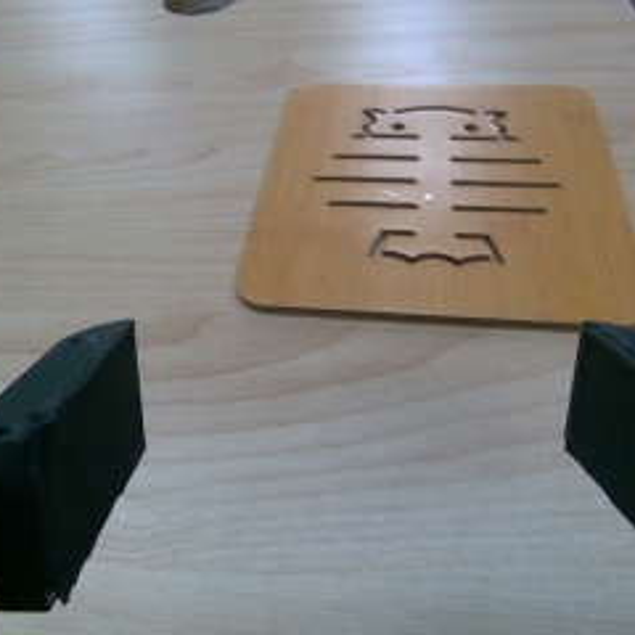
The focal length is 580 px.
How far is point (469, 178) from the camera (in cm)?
22.9
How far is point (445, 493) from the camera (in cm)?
15.7
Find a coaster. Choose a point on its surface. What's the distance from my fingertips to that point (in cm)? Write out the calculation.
Where the fingertips would meet: at (353, 361), depth ~ 11.2 cm
Coaster: at (440, 207), depth ~ 22.0 cm
Forward = object depth - fingertip depth = 22.0 - 11.2 = 10.8 cm
Right of the fingertips ~ 4.2 cm
Down from the fingertips ~ -5.1 cm
Straight-line distance = sqrt(forward**2 + right**2 + down**2) = sqrt(10.8**2 + 4.2**2 + (-5.1)**2) = 12.7 cm
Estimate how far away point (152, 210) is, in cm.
23.8
